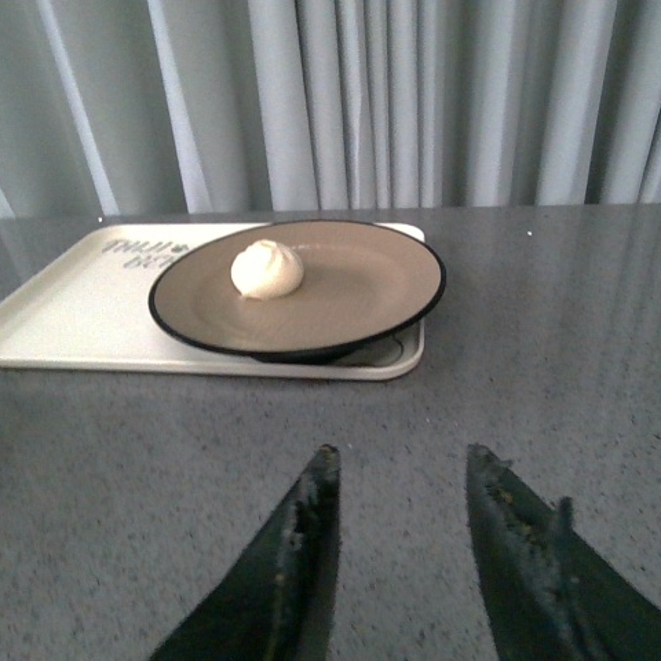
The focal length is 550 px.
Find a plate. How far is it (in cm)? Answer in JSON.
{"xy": [372, 278], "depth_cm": 46.6}
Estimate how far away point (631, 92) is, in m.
0.595
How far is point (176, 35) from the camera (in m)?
0.583
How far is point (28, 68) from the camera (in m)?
0.659
